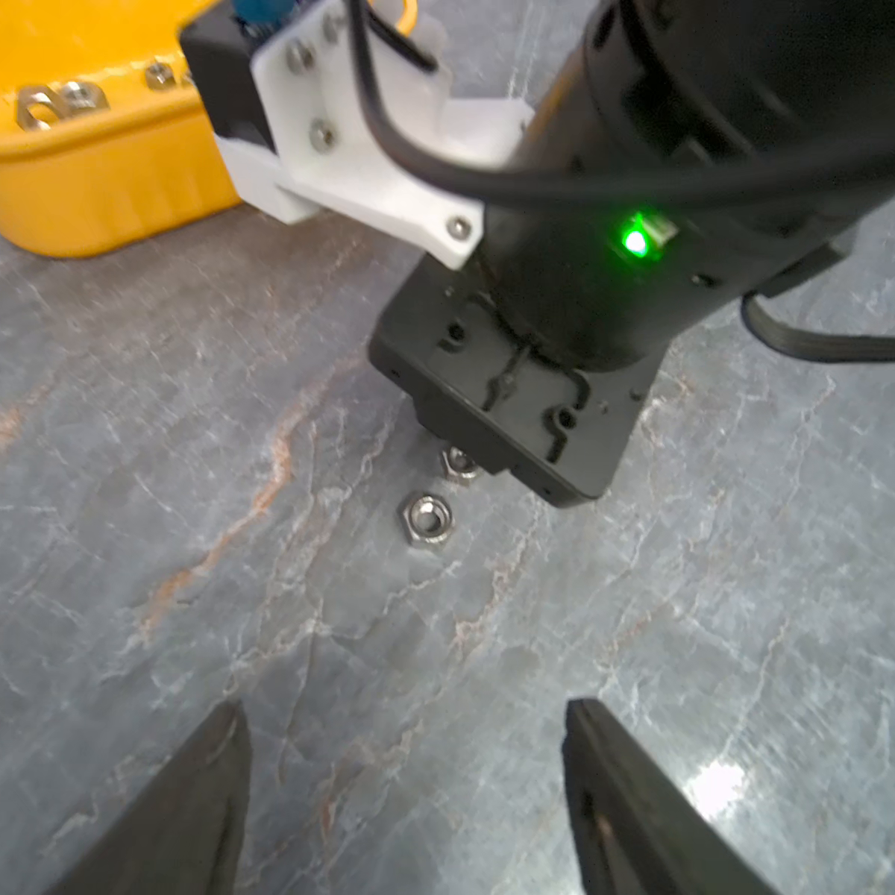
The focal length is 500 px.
side shift to align with the shallow yellow plastic storage tub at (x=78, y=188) (millimetres): 137 to the left
planar gripper move to the white bracket (millimetres): 17 to the left, 89 up
in-hand camera vertical offset from the gripper's centerline to the shallow yellow plastic storage tub (millimetres): 81 up
the white bracket z distance from camera (millimetres): 117
